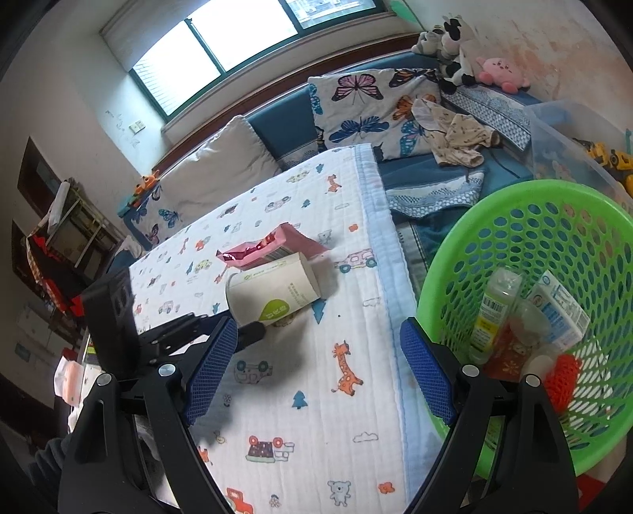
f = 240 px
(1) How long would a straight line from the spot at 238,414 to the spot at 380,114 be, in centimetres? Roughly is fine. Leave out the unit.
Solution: 105
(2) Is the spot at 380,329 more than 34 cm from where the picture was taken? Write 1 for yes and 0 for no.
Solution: 0
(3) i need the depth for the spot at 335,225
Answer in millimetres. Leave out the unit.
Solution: 320
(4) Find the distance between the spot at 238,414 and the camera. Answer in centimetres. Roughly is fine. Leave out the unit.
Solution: 21
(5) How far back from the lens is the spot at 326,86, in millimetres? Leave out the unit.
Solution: 866
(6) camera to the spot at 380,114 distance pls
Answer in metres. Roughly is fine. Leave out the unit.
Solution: 0.86
